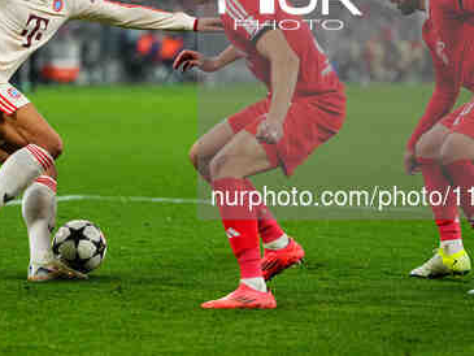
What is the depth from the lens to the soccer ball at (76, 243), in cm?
1167.2
